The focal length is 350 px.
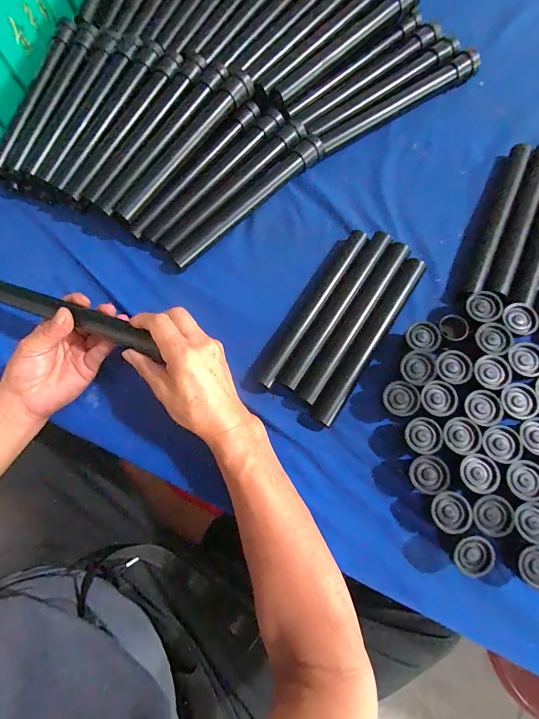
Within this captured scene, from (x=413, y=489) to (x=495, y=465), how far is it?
0.077m

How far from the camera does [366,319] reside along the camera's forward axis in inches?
15.49

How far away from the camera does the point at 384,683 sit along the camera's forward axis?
1.284 ft

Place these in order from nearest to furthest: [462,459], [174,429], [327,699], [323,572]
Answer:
[327,699]
[323,572]
[462,459]
[174,429]

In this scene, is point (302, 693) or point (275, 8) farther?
point (275, 8)

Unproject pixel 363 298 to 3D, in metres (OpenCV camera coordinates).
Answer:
(0.108, -0.069, 0.399)

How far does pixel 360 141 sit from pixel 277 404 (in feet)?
1.213

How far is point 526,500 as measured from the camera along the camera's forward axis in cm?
31.6

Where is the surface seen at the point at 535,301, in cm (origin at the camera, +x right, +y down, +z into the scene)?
(29.0, -6.3, 38.0)

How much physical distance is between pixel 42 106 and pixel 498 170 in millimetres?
608

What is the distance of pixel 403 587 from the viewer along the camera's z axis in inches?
13.19

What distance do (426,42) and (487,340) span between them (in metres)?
0.441

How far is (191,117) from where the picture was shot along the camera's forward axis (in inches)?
17.61

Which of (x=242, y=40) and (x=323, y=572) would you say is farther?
(x=242, y=40)

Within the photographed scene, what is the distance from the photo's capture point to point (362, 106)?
471 millimetres

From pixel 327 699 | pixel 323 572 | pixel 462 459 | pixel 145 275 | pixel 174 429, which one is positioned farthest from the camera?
pixel 145 275

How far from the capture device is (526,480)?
32.2 centimetres

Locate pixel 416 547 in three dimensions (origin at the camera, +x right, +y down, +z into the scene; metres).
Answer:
(0.143, 0.184, 0.339)

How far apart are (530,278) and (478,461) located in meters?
0.217

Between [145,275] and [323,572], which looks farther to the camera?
[145,275]

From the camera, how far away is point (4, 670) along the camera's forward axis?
22.2 cm

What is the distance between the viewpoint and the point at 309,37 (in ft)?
1.554

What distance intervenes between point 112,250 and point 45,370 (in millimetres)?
189
